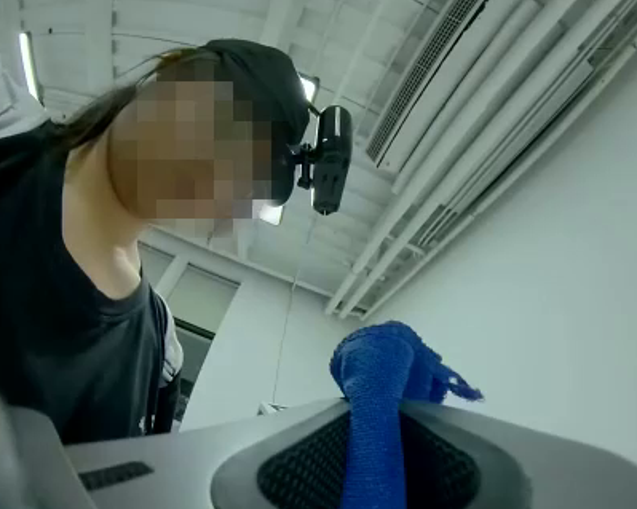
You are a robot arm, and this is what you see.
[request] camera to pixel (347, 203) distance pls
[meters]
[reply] 2.14 m from the camera.
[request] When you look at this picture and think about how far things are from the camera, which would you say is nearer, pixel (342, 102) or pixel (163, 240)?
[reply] I'd say pixel (342, 102).
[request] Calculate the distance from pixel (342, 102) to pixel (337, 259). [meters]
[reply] 1.60 m or so.
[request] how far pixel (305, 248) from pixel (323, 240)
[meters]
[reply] I get 0.26 m.
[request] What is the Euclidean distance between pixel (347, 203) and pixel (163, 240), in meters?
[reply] Around 2.50 m, point to point.
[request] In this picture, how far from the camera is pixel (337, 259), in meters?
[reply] 2.71 m, roughly.
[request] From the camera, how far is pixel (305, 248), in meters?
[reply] Its depth is about 2.72 m.
